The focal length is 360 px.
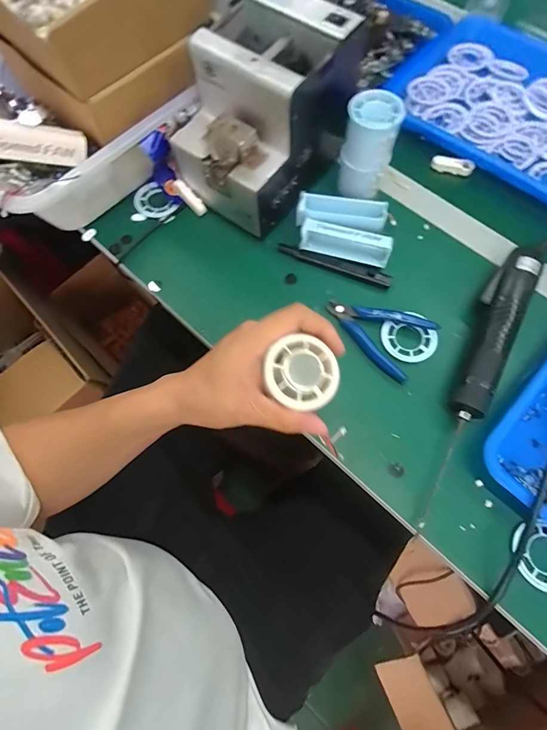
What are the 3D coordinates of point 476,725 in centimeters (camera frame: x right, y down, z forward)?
(44.6, 79.4, 78.4)

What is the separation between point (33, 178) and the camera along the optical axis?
418 mm

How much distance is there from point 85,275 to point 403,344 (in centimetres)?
94.4

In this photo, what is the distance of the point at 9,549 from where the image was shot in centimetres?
23.2

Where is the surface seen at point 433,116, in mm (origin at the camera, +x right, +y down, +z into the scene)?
(222, -345, 495)

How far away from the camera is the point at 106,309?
1091 mm

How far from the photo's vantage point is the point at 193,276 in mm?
483

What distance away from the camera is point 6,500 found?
0.956ft

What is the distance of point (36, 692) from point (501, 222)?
2.129 feet

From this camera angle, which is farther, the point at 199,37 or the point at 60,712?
the point at 199,37

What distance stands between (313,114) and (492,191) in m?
0.259

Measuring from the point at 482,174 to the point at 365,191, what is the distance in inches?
6.32

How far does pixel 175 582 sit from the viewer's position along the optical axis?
0.367 m

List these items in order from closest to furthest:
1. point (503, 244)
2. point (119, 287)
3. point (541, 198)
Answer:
point (503, 244) → point (541, 198) → point (119, 287)

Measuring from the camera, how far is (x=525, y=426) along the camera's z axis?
35.9 centimetres

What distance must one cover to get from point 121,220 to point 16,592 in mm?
405

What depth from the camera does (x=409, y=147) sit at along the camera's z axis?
48.9 cm

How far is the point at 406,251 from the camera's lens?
1.434ft

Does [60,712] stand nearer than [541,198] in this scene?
Yes

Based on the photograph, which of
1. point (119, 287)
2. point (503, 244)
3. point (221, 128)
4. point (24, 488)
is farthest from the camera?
point (119, 287)

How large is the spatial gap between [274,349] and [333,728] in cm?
111.2

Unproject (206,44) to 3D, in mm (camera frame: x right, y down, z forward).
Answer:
(-63, -302, 336)

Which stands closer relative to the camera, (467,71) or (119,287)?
(467,71)
